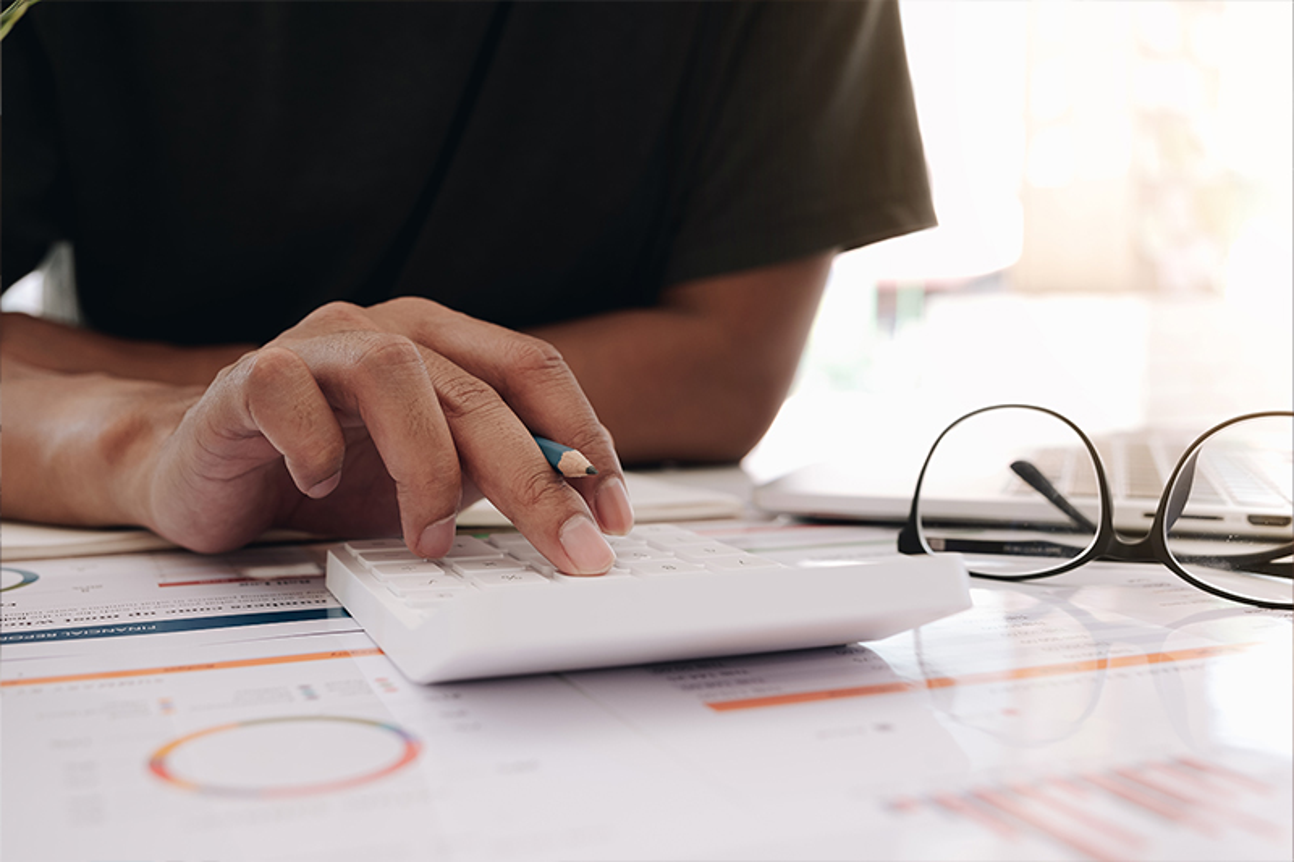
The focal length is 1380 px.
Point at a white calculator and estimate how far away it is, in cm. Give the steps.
Location: (623, 602)
Edge pixels: (346, 607), (968, 597)
Span in pixels = √((968 − 346)² + (607 − 597)²) = 622 px
Real span ≈ 17.0 cm
Depth = focal length × real span ÷ span in pixels = 1380 × 17.0 ÷ 622 = 37.7 cm
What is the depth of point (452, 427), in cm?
48.4
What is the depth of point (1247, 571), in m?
0.502
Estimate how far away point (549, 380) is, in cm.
51.5
